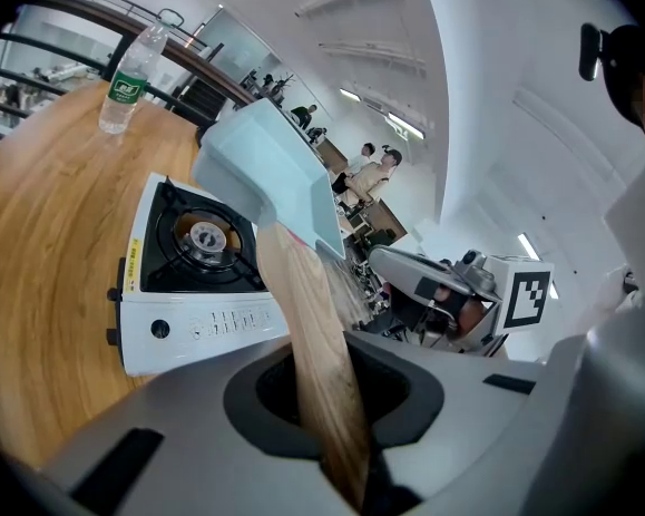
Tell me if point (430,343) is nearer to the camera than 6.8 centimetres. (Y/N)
N

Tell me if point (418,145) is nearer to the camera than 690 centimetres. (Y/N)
Y

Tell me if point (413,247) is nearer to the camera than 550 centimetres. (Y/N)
Y

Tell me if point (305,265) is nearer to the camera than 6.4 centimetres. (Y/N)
N

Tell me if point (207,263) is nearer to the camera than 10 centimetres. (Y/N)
N

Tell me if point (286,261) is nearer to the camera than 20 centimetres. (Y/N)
Y

